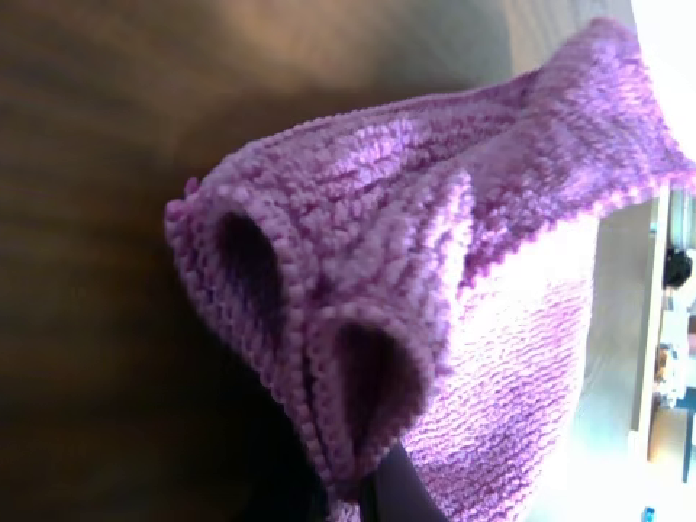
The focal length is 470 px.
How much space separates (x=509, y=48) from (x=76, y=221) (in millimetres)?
177

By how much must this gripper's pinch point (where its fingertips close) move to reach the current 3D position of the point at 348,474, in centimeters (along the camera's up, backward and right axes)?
(0.2, 2.4, 0.3)

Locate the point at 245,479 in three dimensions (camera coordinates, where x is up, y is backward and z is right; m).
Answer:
(-0.041, -0.087, -0.019)

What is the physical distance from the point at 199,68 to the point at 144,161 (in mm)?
18

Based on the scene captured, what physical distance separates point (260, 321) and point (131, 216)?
24 millimetres

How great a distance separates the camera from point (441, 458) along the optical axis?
0.392 ft

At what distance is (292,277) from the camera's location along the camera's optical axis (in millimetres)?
68

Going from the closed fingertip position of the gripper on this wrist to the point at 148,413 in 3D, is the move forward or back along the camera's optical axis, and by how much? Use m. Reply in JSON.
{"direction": "back", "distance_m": 0.025}

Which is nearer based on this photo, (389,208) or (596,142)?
(389,208)

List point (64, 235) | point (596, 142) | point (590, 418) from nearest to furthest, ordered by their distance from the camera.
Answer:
1. point (64, 235)
2. point (596, 142)
3. point (590, 418)

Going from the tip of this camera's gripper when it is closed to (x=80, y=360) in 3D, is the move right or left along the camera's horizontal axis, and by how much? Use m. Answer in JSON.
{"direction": "left", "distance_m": 0.033}

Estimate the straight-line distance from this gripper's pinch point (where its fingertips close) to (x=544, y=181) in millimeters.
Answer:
69

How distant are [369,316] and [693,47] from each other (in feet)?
2.160

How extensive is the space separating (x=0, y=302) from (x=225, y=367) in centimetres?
3.7

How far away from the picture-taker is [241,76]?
0.079m

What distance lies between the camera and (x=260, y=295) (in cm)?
7.0

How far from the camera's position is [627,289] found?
0.603 m

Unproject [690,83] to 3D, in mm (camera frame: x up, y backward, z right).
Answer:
(234, -624, 452)

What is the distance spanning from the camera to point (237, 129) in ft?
0.261

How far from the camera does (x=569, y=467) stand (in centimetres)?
37.1

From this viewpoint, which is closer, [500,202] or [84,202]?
[84,202]

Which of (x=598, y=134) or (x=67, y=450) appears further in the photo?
(x=598, y=134)

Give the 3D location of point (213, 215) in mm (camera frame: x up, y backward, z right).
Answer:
(6, -66, -19)

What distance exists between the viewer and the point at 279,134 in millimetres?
85

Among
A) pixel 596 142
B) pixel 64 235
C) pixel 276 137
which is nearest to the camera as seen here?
pixel 64 235

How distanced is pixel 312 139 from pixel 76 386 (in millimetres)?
55

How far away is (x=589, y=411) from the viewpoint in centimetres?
43.6
